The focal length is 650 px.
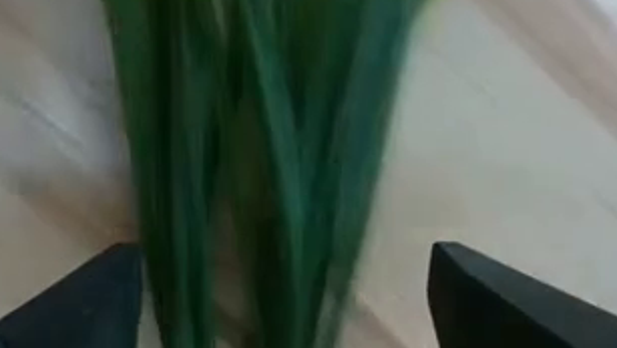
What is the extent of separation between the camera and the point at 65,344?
0.068 metres

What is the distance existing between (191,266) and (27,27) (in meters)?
0.050

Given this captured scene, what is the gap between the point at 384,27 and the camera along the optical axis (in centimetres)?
10.8

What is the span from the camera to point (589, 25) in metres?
0.130

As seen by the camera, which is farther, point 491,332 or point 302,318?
point 302,318

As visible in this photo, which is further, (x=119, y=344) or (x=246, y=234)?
(x=246, y=234)

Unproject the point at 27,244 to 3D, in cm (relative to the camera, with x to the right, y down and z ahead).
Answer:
(-5.0, 1.2, 11.1)

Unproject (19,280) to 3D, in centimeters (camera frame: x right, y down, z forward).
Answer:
(-5.1, 1.9, 11.1)

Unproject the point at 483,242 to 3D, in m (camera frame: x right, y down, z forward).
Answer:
(0.033, 0.013, 0.129)

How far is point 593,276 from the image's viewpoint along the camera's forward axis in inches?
5.31

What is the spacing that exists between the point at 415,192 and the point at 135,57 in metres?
0.057

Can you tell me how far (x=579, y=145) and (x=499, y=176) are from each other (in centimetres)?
1.7

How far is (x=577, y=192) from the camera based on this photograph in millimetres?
133

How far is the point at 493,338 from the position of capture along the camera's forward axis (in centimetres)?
8.8

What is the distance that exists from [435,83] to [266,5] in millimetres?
39

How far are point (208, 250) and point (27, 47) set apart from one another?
0.154 feet

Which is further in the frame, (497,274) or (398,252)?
(398,252)

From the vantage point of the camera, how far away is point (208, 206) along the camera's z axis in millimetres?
110

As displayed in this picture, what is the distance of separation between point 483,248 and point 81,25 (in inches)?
3.35

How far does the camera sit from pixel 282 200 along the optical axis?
10.5 cm

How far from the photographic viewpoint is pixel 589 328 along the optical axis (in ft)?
0.255
